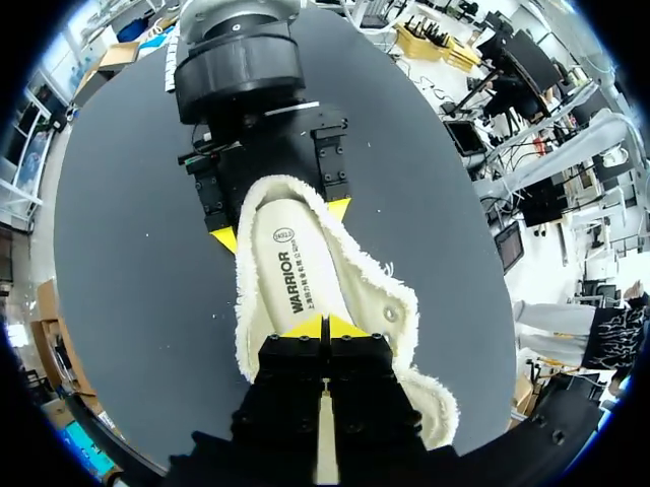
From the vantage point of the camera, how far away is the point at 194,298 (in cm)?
17.1

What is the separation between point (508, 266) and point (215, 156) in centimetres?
113.3

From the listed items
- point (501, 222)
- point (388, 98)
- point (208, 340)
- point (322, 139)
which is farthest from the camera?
point (501, 222)

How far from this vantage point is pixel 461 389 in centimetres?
19.9

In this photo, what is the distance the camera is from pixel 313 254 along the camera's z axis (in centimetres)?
17.3

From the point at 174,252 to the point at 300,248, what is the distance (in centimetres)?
13.0

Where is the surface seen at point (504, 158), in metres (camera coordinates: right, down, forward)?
(0.968, -0.433, 0.814)

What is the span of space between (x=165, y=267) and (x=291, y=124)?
0.18 m

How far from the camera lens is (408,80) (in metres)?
0.27

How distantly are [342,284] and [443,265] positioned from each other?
0.13 m

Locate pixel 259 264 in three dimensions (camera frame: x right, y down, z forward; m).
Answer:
(-0.054, 0.021, 0.165)

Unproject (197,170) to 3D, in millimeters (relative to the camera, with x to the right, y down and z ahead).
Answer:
(-100, -52, 138)

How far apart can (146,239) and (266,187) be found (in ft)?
0.50

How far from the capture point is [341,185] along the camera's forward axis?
0.16 metres

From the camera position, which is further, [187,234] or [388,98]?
[388,98]

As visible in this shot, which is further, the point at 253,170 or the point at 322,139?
the point at 253,170

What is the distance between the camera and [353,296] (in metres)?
0.14

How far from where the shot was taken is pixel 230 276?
7.12 inches

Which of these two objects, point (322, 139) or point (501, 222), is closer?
point (322, 139)

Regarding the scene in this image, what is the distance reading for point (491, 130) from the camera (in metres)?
0.84

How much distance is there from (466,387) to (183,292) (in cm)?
37.6

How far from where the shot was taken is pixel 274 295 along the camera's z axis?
0.538 ft

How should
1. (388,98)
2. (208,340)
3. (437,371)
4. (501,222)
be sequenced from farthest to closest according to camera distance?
(501,222)
(388,98)
(437,371)
(208,340)
